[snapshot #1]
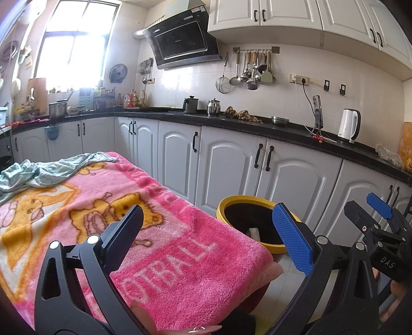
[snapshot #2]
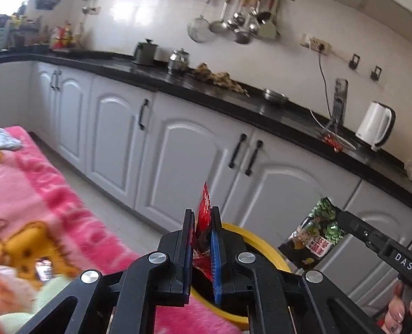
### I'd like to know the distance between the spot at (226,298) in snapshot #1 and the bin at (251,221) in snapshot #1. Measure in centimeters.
40.4 cm

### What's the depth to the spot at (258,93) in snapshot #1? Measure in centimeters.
120.3 cm

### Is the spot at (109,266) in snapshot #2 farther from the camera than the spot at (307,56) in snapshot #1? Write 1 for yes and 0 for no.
0

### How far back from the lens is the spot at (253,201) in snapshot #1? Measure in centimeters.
53.9 cm

